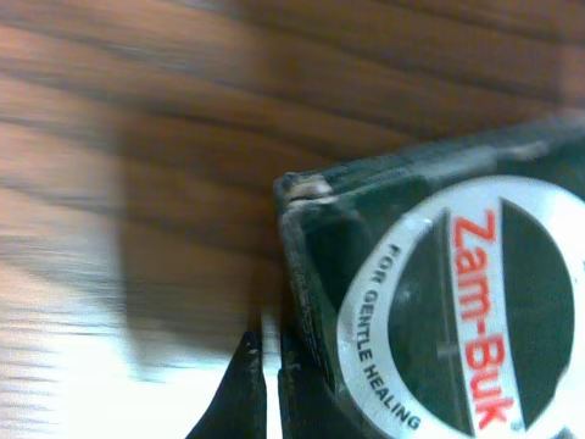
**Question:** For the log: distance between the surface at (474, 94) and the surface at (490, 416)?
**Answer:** 0.067 m

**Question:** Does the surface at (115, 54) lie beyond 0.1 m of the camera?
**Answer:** No

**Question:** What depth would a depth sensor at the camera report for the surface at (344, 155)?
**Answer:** 0.091 m

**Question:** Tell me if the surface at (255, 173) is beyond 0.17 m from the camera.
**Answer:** No

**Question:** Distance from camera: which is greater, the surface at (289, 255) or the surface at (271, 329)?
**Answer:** The surface at (271, 329)

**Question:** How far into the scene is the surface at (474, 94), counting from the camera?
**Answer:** 0.092 m

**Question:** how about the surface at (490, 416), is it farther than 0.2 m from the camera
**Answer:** No

